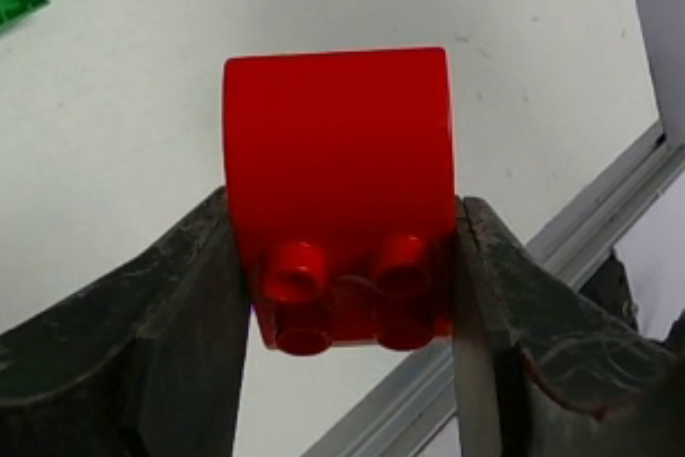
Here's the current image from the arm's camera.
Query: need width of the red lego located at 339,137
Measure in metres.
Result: 0.032
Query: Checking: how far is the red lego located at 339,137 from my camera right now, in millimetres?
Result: 128
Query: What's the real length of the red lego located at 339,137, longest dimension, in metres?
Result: 0.047
